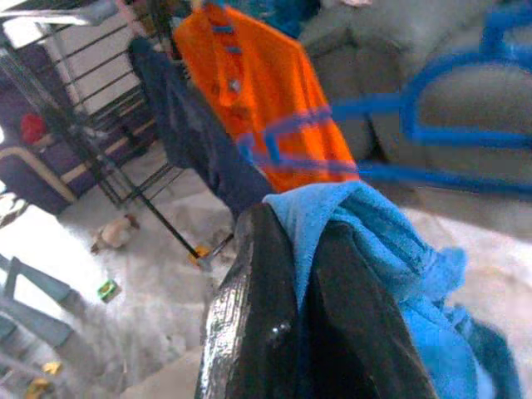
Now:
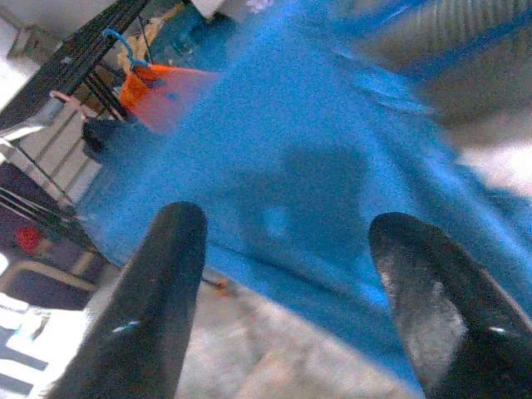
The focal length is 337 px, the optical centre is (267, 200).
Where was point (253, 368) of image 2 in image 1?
[194, 347]
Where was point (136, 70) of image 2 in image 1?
[208, 7]
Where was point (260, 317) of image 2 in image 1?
hidden
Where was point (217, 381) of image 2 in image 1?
[155, 344]
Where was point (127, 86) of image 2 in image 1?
[190, 21]
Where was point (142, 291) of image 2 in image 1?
on the gripper
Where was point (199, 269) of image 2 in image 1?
on the gripper
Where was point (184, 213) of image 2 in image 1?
on the gripper
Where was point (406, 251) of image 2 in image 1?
on the gripper
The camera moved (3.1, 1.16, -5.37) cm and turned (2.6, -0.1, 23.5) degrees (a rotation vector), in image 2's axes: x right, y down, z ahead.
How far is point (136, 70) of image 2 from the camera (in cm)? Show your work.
Same point in image 1: (208, 7)
Lens distortion: small
With the camera's turn undone = (208, 7) rotated by (-2.6, 0.1, -23.5) degrees = (143, 65)
Shift in x = 143 − 136 = 7 px, too small to triangulate
Estimated depth ≈ 71.9 cm
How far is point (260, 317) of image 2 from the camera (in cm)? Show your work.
Same point in image 1: hidden, so can't triangulate
Estimated depth ≈ 105.5 cm
